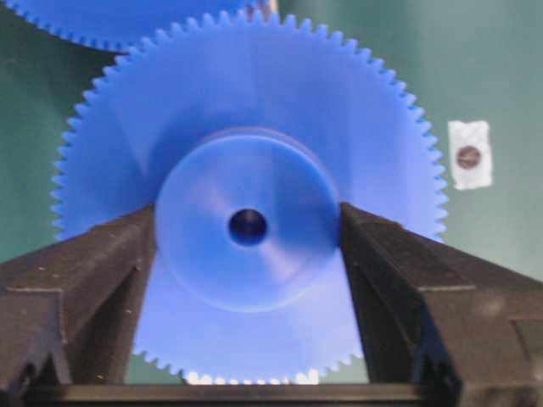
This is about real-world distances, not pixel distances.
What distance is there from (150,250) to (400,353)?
0.254 ft

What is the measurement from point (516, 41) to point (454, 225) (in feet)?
0.297

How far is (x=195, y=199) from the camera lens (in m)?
0.153

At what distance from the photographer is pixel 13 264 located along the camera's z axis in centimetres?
11.5

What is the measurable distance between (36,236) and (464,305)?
24.5 centimetres

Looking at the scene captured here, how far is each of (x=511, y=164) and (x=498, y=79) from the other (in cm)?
4.2

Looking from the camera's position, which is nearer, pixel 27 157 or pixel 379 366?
pixel 379 366

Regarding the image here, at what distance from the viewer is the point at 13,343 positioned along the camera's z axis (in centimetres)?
8.8

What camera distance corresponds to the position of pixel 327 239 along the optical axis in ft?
0.517

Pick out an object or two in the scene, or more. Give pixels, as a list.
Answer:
- small gear (245, 152)

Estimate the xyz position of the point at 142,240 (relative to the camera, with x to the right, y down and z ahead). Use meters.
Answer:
(-0.034, 0.011, 0.153)

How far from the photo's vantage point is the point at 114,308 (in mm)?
137

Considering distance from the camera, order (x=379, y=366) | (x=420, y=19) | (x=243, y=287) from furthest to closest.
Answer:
(x=420, y=19) → (x=243, y=287) → (x=379, y=366)

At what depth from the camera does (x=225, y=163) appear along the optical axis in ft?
0.490

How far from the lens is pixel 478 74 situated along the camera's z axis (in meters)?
0.240

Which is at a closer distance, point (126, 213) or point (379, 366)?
point (379, 366)

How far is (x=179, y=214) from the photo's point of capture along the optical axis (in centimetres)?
15.5

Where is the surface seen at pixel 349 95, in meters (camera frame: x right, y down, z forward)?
(0.027, -0.032, 0.163)
